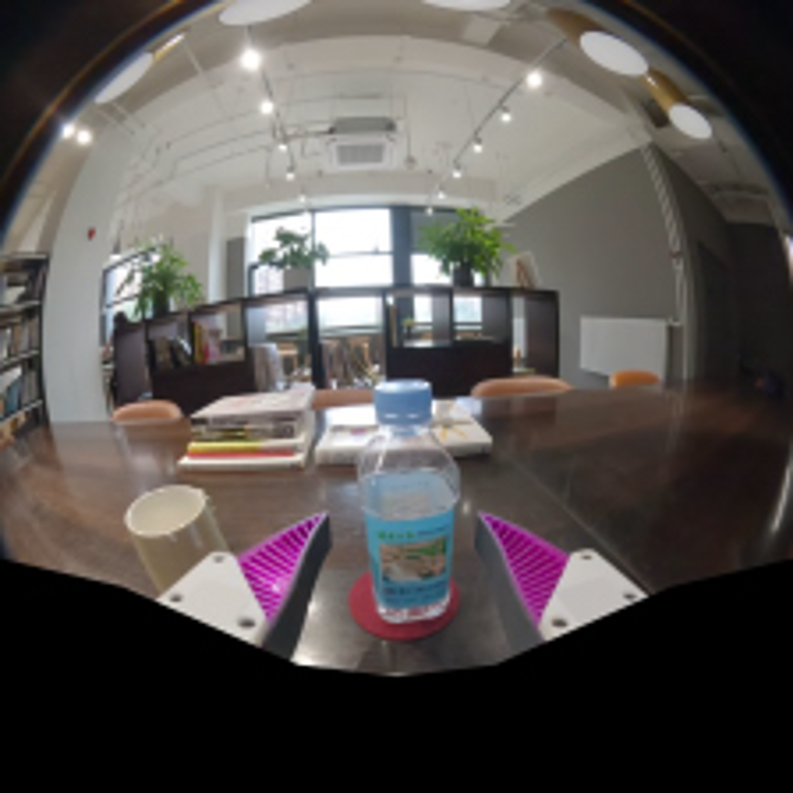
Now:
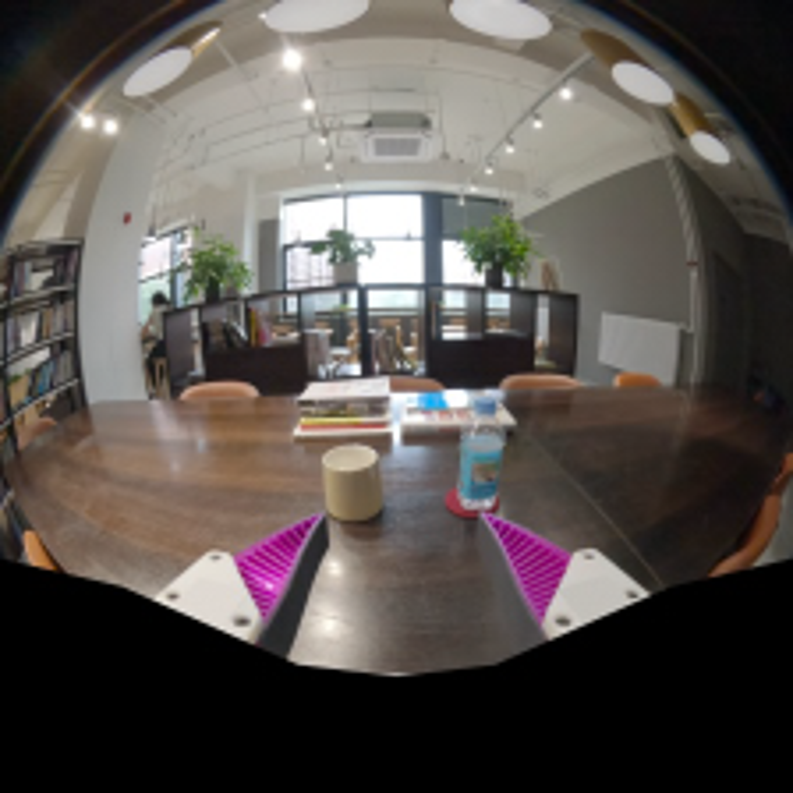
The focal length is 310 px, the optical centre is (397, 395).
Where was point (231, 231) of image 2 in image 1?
[197, 250]
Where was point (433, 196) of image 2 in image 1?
[401, 209]
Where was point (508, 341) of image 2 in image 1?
[480, 347]
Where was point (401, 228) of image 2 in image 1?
[369, 243]
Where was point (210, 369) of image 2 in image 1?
[156, 390]
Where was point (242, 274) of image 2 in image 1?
[192, 288]
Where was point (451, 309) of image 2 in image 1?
[421, 324]
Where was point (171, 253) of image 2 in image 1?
[138, 273]
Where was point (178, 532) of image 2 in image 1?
out of view
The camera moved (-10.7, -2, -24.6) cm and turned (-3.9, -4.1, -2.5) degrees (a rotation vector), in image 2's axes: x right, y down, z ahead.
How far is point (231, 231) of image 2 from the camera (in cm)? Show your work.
In image 1: (197, 250)
Lens distortion: too large to triangulate
Depth by eye ≈ 496.2 cm
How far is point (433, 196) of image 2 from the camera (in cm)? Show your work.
In image 1: (401, 209)
Lens distortion: too large to triangulate
Depth by eye ≈ 570.6 cm
